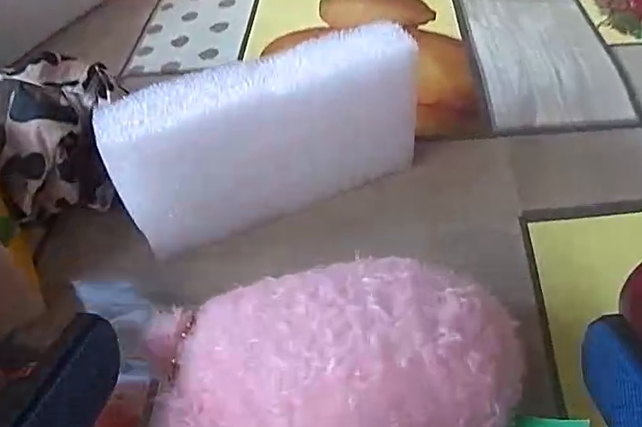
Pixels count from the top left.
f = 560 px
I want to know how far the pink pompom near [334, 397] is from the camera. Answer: 0.086 m
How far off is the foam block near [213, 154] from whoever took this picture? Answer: 0.141 m
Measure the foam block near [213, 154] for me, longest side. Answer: 0.087 m
